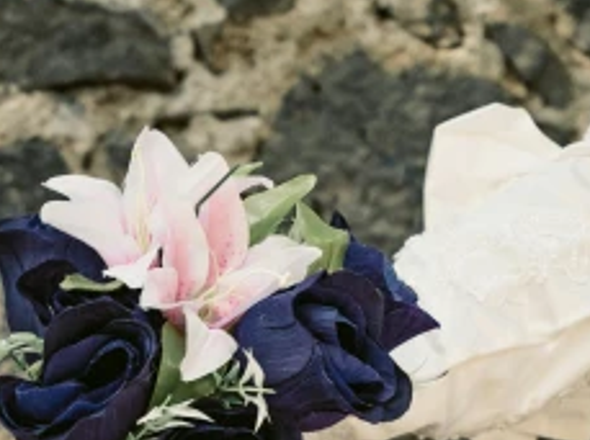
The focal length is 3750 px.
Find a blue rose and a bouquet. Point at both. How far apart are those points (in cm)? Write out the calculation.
Blue rose: pixel (336, 343), depth: about 154.6 cm
Bouquet: pixel (184, 366), depth: about 152.8 cm
Difference in the image plane: about 6.4 cm
Depth difference = 154.6 - 152.8 = 1.8 cm
Distance = sqrt(difference in the image plane^2 + depth difference^2) = sqrt(6.4^2 + 1.8^2) = 6.6 cm
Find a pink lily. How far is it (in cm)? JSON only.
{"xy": [181, 243], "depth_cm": 154.9}
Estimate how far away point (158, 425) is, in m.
1.52
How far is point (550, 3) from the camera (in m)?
2.12
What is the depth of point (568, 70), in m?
2.12
